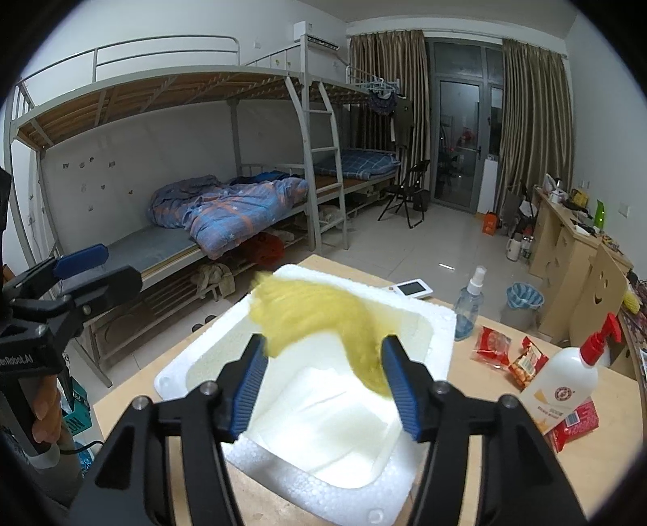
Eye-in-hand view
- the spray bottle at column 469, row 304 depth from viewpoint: 33 cm
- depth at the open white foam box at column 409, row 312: 19 cm
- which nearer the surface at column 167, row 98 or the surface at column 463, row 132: The surface at column 167, row 98
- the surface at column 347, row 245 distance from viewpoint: 227 cm
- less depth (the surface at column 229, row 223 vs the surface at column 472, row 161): The surface at column 229, row 223
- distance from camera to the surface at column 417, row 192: 272 cm
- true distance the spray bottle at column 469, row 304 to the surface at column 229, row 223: 120 cm
